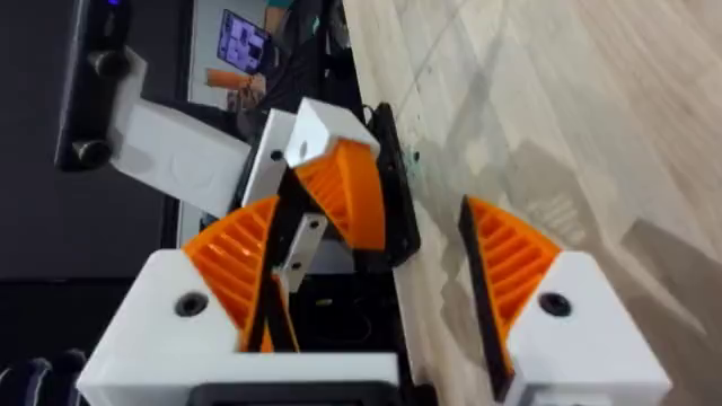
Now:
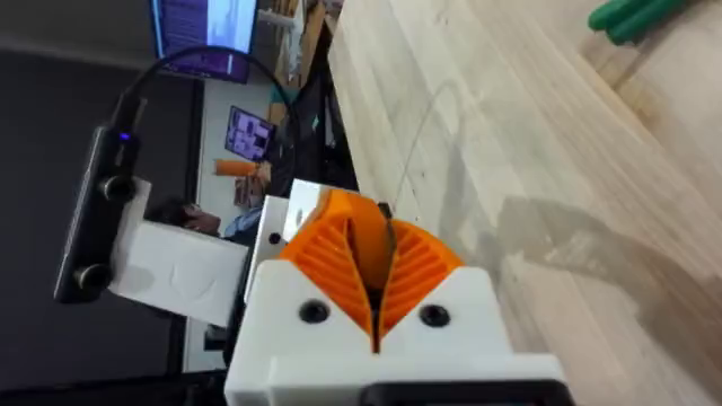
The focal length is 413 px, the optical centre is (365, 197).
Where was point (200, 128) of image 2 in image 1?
[190, 33]
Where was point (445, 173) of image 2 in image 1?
[454, 66]
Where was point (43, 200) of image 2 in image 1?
[25, 97]
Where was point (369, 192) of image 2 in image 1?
[370, 93]
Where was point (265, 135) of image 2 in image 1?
[260, 45]
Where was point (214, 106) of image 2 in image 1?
[206, 11]
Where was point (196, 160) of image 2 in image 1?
[187, 68]
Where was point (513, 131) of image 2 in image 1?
[534, 15]
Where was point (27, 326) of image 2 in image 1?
[18, 224]
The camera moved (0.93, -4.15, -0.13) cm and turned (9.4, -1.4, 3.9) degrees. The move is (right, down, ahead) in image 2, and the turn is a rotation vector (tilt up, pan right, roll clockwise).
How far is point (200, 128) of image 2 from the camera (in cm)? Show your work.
In image 1: (190, 33)
Lens distortion: small
Corrected for the turn = (190, 33) rotated by (-9.4, 1.4, -3.9) degrees = (202, 119)
Parallax in y = 119 - 128 = -9 px, too small to triangulate
Estimated depth ≈ 210.9 cm
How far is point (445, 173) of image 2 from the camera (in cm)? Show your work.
In image 1: (454, 66)
Lens distortion: small
Corrected for the turn = (454, 66) rotated by (-9.4, 1.4, -3.9) degrees = (454, 131)
Parallax in y = 131 - 173 = -42 px
Pixels from centre = 131 - 197 = -66 px
Depth = (focal length * move down - pixels from centre * move ahead) / parallax = (413 * (-4.15) - (-66) * (-0.13)) / (-42) = (-1713.95 - 8.58) / (-42) = -1722.53 / (-42) = 41.0 cm
